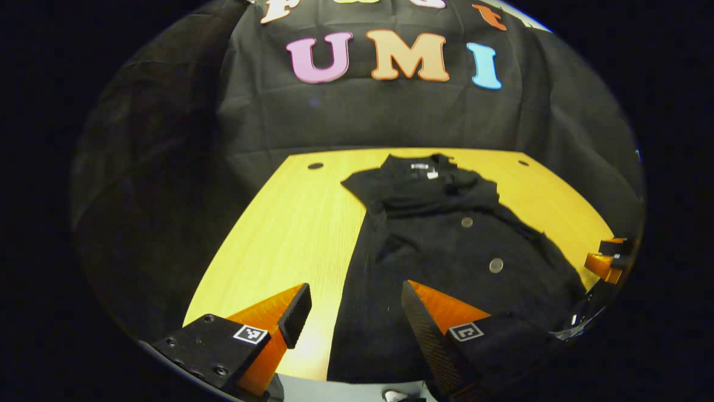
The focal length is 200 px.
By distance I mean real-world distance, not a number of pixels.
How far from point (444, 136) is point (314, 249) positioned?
763 millimetres

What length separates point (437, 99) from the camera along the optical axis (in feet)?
2.109

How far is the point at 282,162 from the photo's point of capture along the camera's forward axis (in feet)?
2.913

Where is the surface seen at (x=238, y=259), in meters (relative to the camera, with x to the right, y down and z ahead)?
(-0.202, 0.114, 0.267)

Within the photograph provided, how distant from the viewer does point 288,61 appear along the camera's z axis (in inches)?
22.83

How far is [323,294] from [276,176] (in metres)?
0.450

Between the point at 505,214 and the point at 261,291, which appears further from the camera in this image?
the point at 505,214

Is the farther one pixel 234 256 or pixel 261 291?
pixel 234 256

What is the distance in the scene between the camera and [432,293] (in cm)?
11.3

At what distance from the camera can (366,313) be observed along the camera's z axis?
0.612 ft

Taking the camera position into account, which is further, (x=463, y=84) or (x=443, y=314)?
(x=463, y=84)

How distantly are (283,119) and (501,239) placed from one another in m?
0.916

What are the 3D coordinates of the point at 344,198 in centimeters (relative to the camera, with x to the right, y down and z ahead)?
(-2.6, -0.6, 41.6)

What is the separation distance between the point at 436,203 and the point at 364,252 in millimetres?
166

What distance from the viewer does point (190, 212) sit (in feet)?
1.648

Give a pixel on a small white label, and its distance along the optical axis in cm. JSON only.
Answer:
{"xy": [419, 166], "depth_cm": 49.8}

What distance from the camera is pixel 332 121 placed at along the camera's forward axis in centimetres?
76.1

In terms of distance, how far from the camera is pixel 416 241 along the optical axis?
277 millimetres
